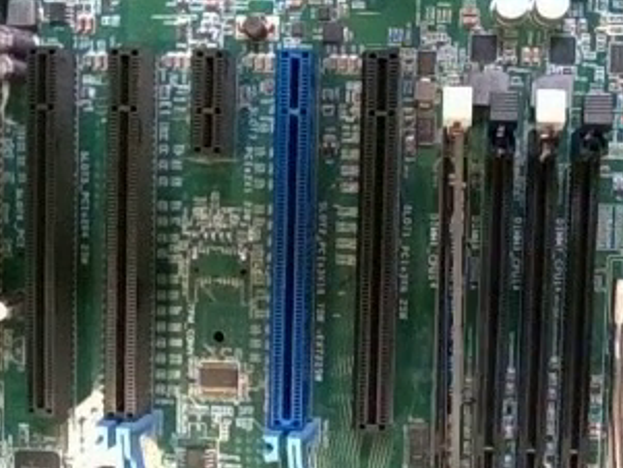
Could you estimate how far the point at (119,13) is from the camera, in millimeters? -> 208 mm
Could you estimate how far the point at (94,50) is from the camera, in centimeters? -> 20.9 cm
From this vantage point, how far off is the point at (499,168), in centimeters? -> 18.9 cm
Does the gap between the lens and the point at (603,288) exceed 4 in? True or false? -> true
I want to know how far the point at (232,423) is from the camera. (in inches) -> 8.1 in
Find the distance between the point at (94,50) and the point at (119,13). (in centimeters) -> 1.1 cm
